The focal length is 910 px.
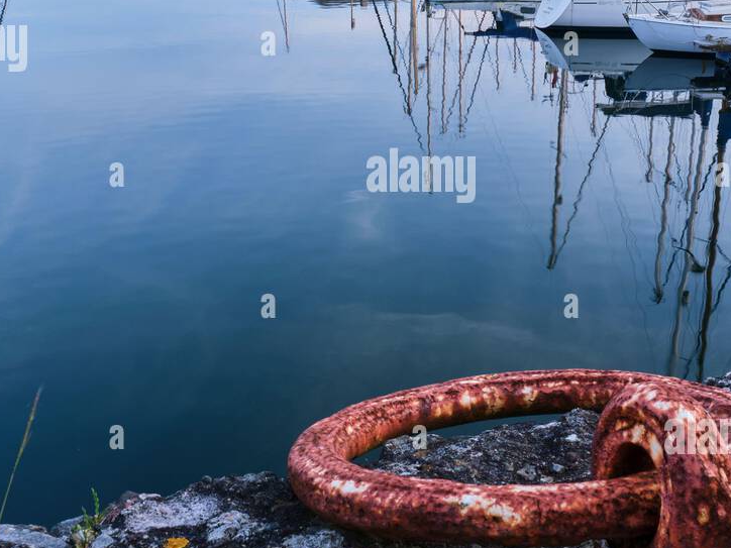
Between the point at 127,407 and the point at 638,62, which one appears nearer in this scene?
the point at 127,407

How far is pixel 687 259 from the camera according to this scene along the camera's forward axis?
37.3 ft

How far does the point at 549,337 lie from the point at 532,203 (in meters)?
4.69

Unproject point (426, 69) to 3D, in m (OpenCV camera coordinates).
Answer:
(1.53, -5.11, 22.34)

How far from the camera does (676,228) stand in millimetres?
12489

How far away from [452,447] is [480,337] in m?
5.15

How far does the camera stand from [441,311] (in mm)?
9990

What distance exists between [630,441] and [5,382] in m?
7.27

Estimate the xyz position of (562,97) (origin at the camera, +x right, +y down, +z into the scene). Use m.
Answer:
(4.45, -3.98, 20.07)

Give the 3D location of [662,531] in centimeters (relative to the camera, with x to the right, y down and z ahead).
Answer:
(86, 74, 261)

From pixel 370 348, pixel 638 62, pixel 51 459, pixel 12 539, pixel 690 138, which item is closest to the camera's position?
pixel 12 539

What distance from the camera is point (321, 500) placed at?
10.5 feet

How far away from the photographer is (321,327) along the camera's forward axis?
9648mm

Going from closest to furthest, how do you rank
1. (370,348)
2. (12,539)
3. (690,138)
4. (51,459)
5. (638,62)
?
(12,539), (51,459), (370,348), (690,138), (638,62)

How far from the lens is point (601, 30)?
2609 cm

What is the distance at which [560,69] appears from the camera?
2271 cm

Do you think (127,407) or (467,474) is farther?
(127,407)

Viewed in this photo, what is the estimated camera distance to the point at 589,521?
9.00 feet

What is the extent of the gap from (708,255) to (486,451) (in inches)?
334

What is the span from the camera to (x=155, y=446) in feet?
25.2

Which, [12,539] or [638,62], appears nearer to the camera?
[12,539]

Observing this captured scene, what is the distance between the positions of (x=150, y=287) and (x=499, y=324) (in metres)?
4.10

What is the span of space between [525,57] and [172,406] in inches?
722
